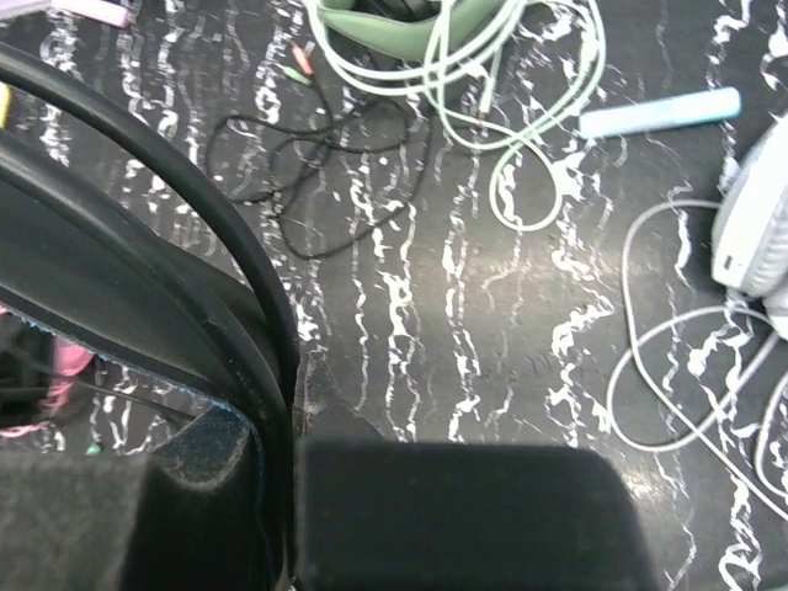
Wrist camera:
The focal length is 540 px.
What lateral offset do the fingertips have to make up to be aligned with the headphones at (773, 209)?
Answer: right 12.7 inches
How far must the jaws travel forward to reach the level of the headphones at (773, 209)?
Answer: about 7.5 inches
